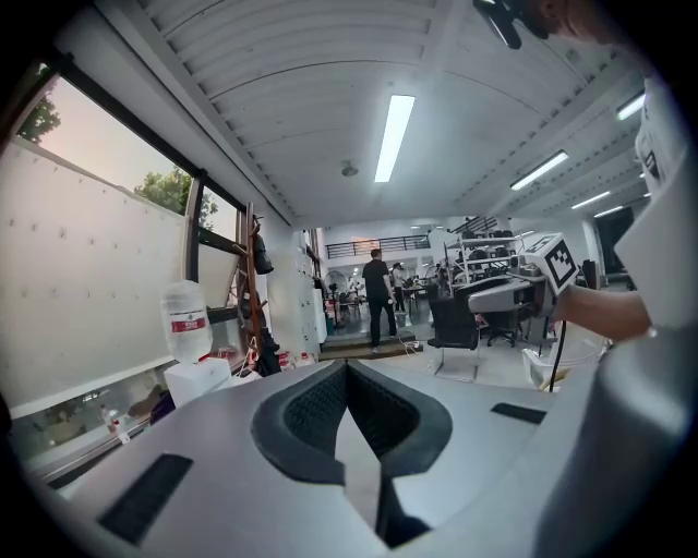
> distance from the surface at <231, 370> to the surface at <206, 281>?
about 108 cm
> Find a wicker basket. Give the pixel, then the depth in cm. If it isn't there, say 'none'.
none
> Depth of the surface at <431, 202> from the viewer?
about 323 cm
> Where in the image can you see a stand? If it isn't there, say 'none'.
<249, 288>
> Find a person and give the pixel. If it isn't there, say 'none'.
<378, 288>
